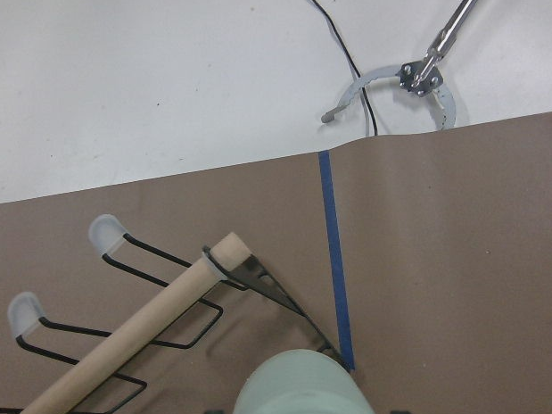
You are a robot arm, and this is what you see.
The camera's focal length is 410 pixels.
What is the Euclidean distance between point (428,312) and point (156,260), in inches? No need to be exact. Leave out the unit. 10
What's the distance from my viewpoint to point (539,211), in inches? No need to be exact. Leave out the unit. 13
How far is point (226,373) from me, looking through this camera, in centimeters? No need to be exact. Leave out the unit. 34
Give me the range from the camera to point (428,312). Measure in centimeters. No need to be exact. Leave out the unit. 32
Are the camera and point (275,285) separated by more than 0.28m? Yep.
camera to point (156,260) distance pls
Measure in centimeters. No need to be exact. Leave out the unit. 40
